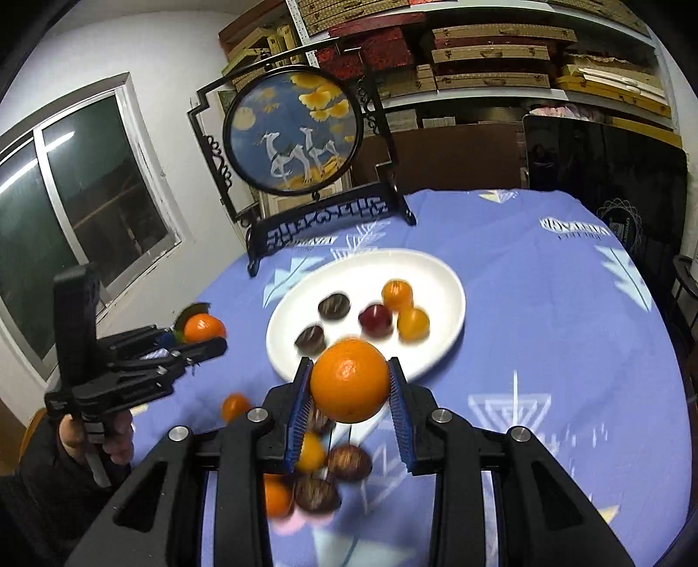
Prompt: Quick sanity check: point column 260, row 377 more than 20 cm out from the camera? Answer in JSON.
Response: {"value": true}

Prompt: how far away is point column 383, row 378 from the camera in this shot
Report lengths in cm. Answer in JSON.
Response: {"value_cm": 10.3}

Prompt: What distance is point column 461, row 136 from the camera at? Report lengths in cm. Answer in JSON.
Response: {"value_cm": 97.4}

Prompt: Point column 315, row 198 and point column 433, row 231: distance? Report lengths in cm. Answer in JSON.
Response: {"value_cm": 27.0}

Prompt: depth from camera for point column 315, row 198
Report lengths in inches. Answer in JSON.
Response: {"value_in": 22.7}

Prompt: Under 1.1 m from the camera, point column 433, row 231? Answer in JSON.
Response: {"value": true}

